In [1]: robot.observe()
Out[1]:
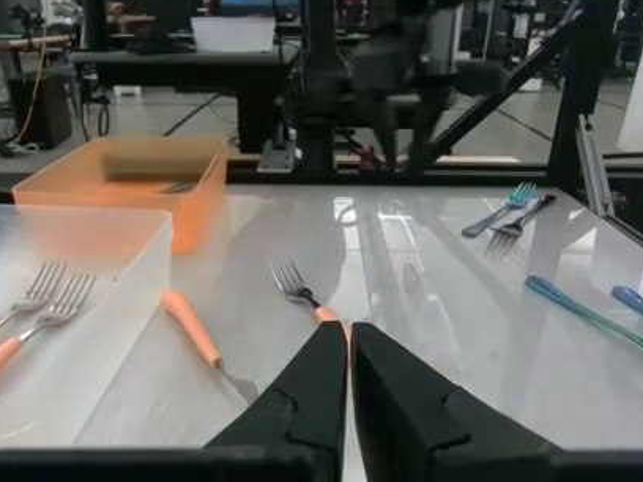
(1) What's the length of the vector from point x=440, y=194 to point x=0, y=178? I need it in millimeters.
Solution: 3422 mm
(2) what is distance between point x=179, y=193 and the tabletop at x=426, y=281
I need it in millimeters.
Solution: 384 mm
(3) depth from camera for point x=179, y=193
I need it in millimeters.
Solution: 714 mm
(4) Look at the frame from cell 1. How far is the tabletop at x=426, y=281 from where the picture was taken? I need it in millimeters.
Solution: 504 mm
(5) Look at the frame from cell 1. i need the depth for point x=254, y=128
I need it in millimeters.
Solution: 1129 mm
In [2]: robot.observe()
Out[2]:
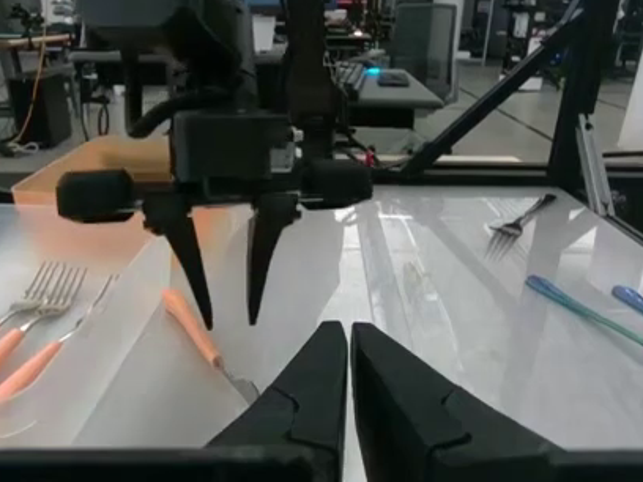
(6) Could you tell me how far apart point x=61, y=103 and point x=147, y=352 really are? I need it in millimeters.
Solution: 4332 mm
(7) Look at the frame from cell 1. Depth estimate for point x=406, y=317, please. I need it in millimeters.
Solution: 442 mm
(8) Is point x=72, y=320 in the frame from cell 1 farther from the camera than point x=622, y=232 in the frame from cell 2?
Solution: no
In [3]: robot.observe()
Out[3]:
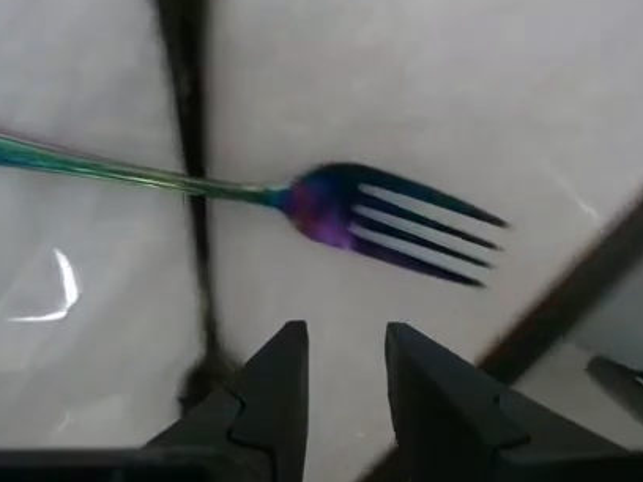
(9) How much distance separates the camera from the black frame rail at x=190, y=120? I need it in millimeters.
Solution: 125 mm
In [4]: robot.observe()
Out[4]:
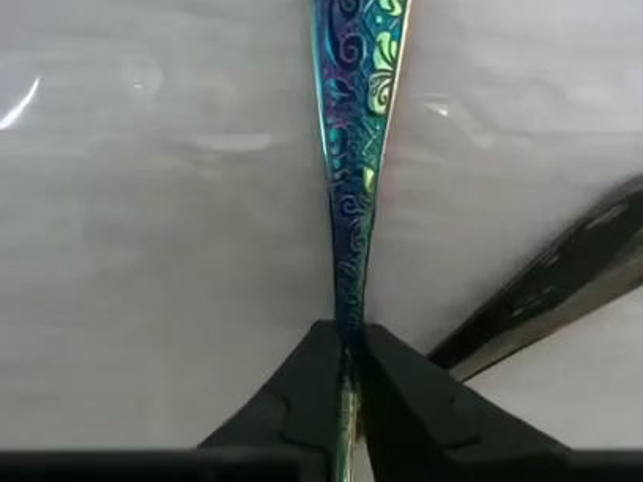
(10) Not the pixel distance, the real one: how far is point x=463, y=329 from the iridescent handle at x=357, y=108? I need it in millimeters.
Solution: 53 mm
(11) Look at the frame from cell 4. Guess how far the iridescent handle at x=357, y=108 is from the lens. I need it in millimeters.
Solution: 84 mm
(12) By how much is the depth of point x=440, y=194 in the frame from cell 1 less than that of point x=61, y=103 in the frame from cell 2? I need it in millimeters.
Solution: 3304 mm
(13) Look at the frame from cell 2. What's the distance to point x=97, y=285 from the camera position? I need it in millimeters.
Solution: 456 mm
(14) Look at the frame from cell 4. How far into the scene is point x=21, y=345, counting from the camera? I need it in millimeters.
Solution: 114 mm
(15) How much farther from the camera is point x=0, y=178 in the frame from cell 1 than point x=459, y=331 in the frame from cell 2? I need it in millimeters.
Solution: 2845 mm
